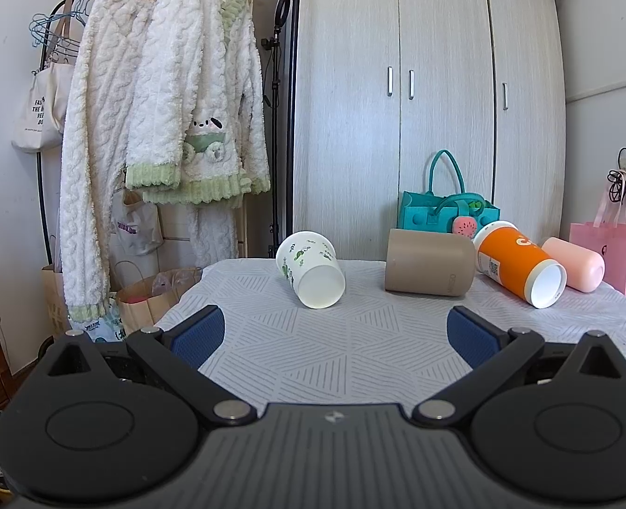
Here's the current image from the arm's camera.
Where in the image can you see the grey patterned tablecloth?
(x=351, y=350)

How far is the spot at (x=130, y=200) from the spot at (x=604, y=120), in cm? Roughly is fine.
170

